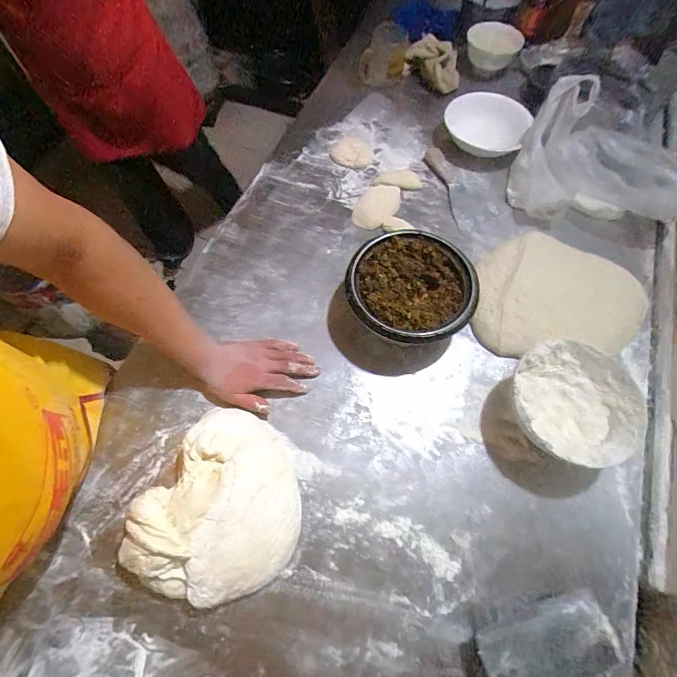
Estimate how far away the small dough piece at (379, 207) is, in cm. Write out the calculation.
Endpoints: (353, 207), (399, 207)
Physical size ≈ 9.0 cm
Size in the image = 399 - 353 = 46 px
Focal length ≈ 370 px
Depth = focal length * physical size / size in the image = 370 * 9.0 / 46 = 72.4 cm
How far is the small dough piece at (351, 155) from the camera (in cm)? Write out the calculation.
Endpoints: (329, 153), (374, 154)
Physical size ≈ 9.9 cm
Size in the image = sqrt((374 - 329)^2 + (154 - 153)^2) = 45 px
Depth = focal length * physical size / size in the image = 370 * 9.9 / 45 = 81.4 cm
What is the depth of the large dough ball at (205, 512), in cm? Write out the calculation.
Endpoints: (282, 437), (157, 594)
Physical size ≈ 25.4 cm
Size in the image = sqrt((282 - 157)^2 + (594 - 437)^2) = 201 px
Depth = focal length * physical size / size in the image = 370 * 25.4 / 201 = 46.8 cm
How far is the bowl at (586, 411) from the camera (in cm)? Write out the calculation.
Endpoints: (511, 404), (647, 404)
Physical size ≈ 18.9 cm
Size in the image = 647 - 511 = 136 px
Depth = focal length * physical size / size in the image = 370 * 18.9 / 136 = 51.4 cm
